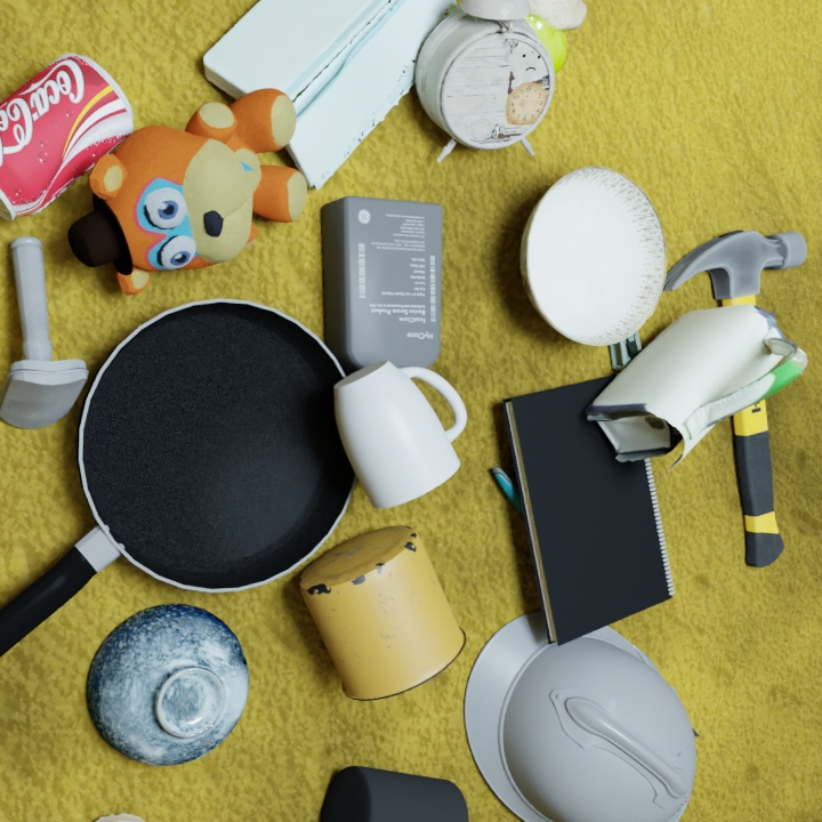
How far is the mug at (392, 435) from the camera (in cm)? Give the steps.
Endpoints: (385, 361), (385, 508)
Physical span ≈ 10.7 cm
Span in the image = 508 - 361 = 147 px
Focal length ≈ 1050 px
Depth = focal length * physical span / span in the image = 1050 * 10.7 / 147 = 76.4 cm
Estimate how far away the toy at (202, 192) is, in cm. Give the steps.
Endpoints: (77, 258), (301, 173)
Physical span ≈ 16.1 cm
Span in the image = sqrt((301 - 77)^2 + (258 - 173)^2) = 240 px
Depth = focal length * physical span / span in the image = 1050 * 16.1 / 240 = 70.4 cm
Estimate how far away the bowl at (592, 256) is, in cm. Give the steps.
Endpoints: (592, 166), (592, 345)
Physical span ≈ 15.0 cm
Span in the image = 345 - 166 = 179 px
Depth = focal length * physical span / span in the image = 1050 * 15.0 / 179 = 88.0 cm
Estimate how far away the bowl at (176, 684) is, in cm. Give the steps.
Endpoints: (86, 684), (248, 684)
Physical span ≈ 11.3 cm
Span in the image = 248 - 86 = 162 px
Depth = focal length * physical span / span in the image = 1050 * 11.3 / 162 = 73.2 cm
